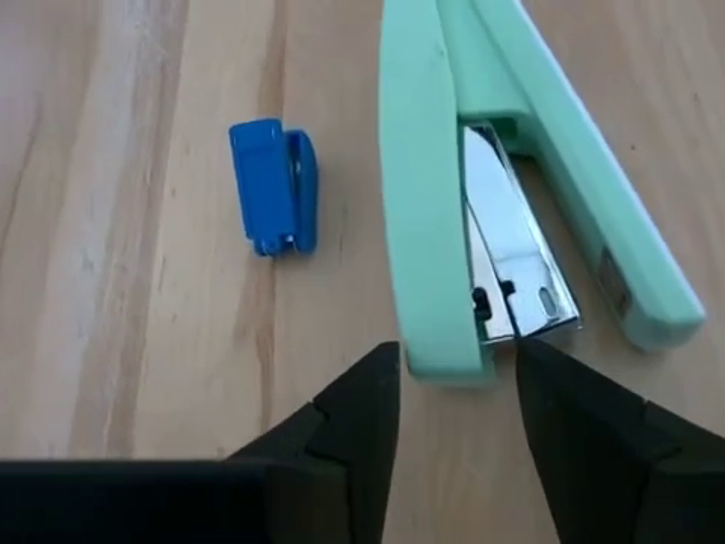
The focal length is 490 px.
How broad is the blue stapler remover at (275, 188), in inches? 1.0 in
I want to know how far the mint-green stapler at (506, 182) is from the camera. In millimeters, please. 116 mm
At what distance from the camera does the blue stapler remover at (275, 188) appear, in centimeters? 14.4 cm
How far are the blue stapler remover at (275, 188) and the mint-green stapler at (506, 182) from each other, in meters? 0.069 m
